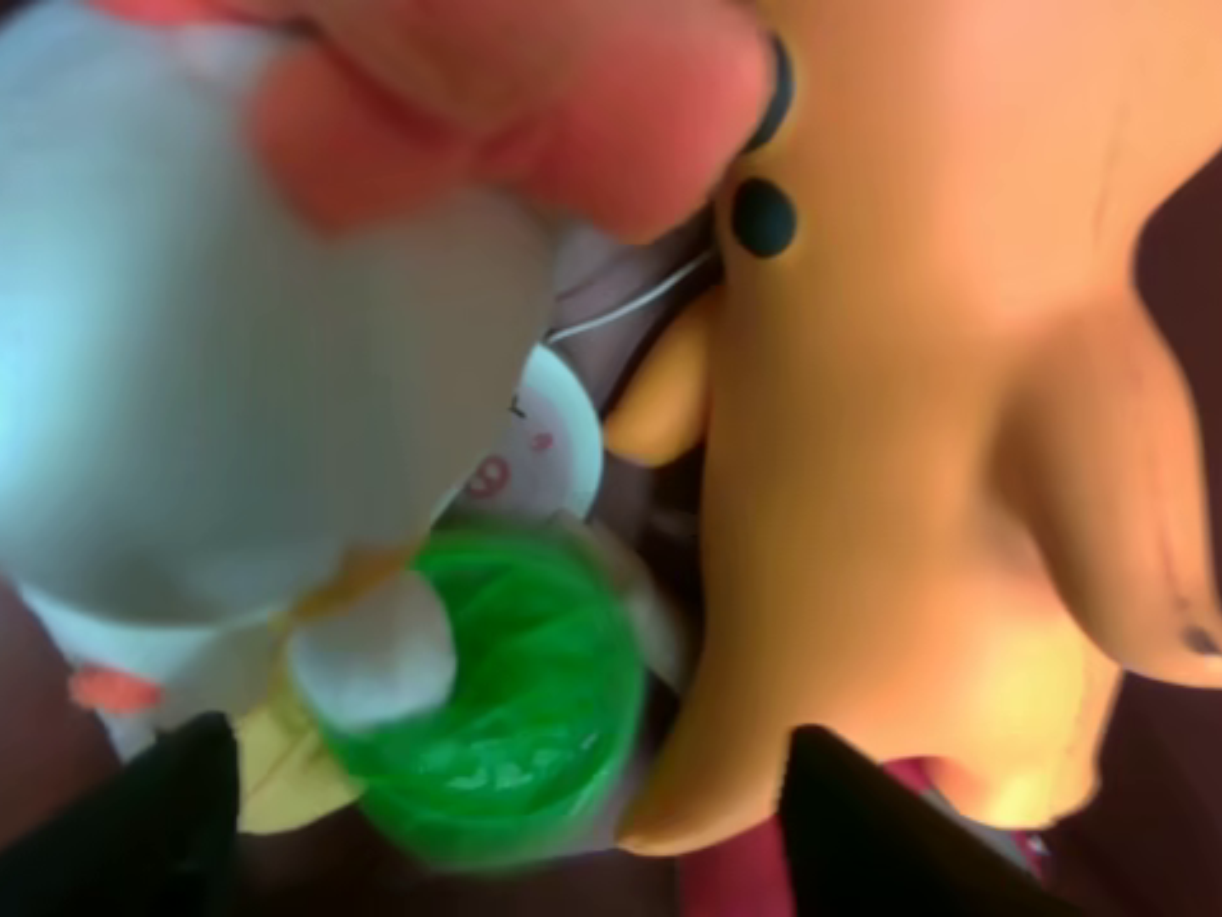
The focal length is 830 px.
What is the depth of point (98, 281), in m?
0.070
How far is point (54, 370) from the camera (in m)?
0.071
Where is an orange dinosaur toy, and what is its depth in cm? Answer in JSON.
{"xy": [922, 380], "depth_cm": 9.6}
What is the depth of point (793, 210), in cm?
9.5
